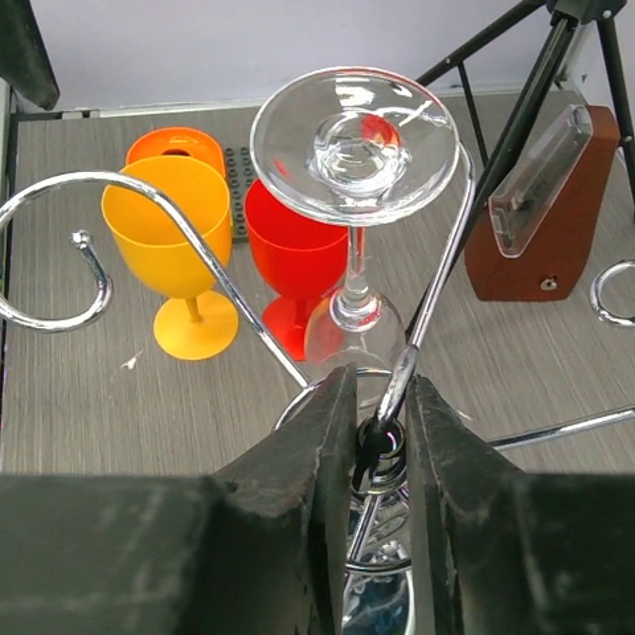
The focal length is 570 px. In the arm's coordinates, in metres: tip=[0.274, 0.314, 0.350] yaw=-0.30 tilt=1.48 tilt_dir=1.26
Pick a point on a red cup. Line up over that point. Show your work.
Red cup: at (308, 278)
Where the gripper would land: (309, 590)
Error right in the image ≈ -0.024 m
Error up in the image ≈ 0.187 m
Image right, in the arm's axes = (cos(yaw), sin(yaw)) = (cos(-0.30), sin(-0.30)) = (0.955, -0.296)
Image up, in the arm's axes = (-sin(yaw), cos(yaw)) = (0.296, 0.955)
Move = error right * image right + error up * image up = -0.024 * (0.955, -0.296) + 0.187 * (0.296, 0.955) = (0.032, 0.186) m
Goal = tip + move = (0.274, 0.314) + (0.032, 0.186) = (0.306, 0.500) m
Distance to move = sqrt(0.032^2 + 0.186^2) = 0.189 m
Lined up before moving (within 0.02 m)? 0.189 >= 0.02, so no
